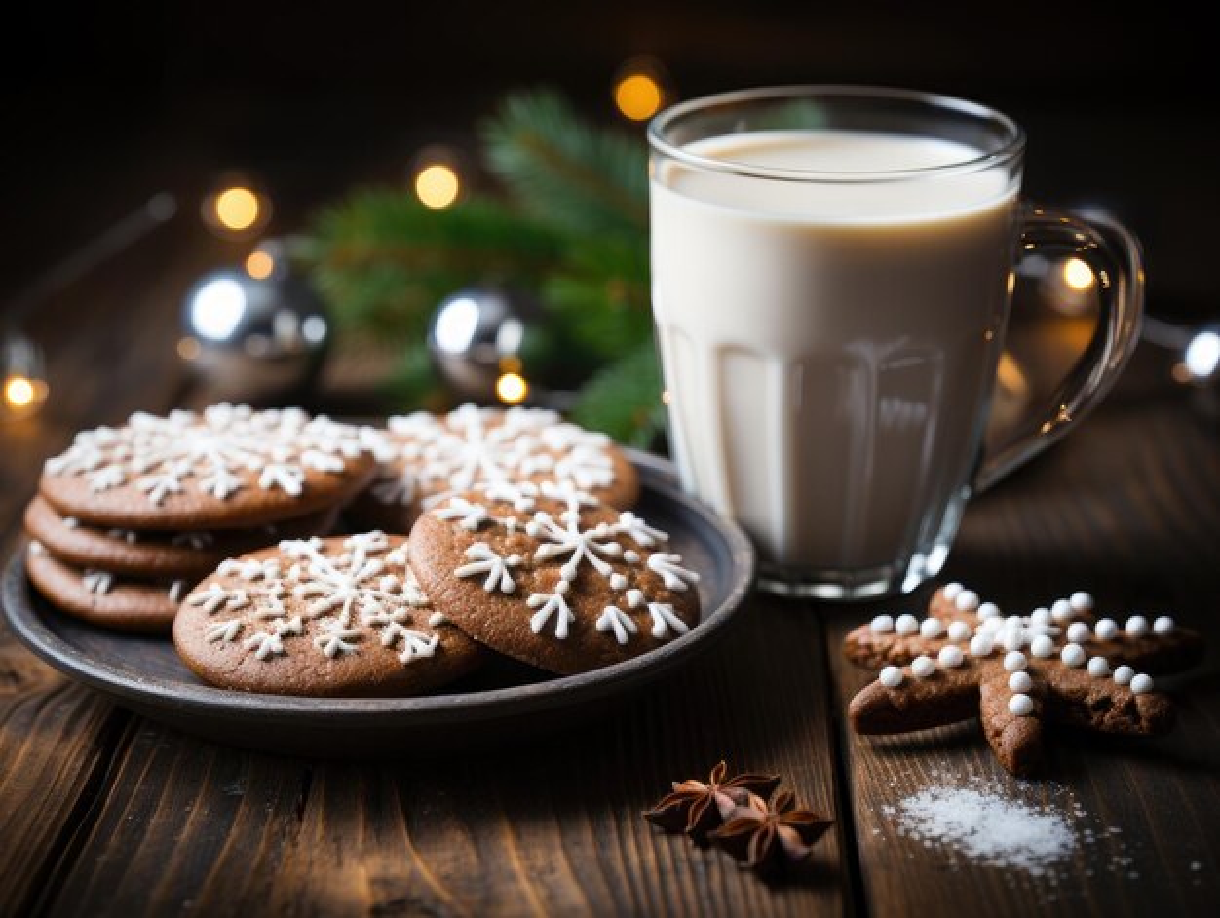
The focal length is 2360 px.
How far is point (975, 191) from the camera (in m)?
0.524
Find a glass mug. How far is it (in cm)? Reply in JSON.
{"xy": [856, 320], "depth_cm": 51.9}
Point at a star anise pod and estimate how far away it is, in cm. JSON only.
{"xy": [708, 802], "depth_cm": 45.5}
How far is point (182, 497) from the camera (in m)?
0.501
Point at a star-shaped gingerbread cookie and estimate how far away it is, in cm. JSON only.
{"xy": [1016, 673], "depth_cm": 48.0}
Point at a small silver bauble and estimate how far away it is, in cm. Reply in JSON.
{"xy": [254, 332], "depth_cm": 67.9}
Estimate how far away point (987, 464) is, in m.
0.560
